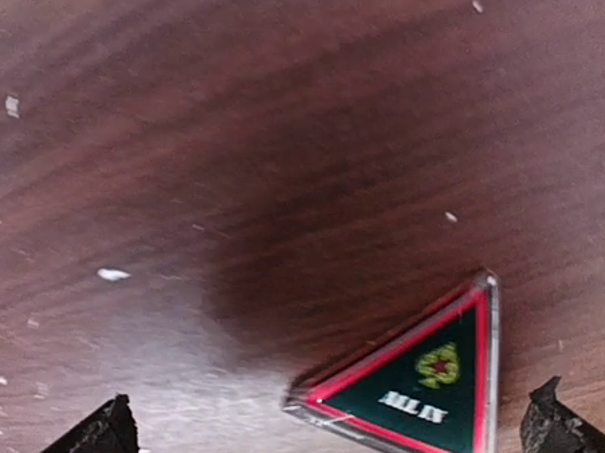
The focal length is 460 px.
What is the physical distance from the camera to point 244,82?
12.0 centimetres

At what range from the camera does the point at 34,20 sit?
4.95 inches

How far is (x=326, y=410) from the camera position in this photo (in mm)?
124

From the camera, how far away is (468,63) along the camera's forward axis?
0.112 meters

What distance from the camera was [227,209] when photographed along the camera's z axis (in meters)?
0.125

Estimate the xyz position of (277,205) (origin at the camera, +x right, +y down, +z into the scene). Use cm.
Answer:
(-0.7, -0.6, 12.3)

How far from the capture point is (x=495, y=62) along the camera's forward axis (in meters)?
0.111

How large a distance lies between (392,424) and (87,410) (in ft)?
0.337

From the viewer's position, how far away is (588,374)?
0.118 meters

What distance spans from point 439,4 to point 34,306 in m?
0.160

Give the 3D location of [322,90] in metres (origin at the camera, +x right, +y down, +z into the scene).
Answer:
(0.005, -0.036, 0.118)

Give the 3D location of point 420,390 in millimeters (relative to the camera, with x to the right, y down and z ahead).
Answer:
(33, 47, 120)

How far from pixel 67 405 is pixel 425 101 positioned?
0.155m

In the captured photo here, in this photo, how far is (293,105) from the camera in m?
0.119

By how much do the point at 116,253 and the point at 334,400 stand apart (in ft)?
0.254

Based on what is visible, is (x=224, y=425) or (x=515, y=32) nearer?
(x=515, y=32)

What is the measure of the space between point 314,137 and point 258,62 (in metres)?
0.026

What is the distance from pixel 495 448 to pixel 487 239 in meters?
0.069

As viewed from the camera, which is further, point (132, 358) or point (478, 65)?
point (132, 358)

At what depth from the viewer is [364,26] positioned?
114mm
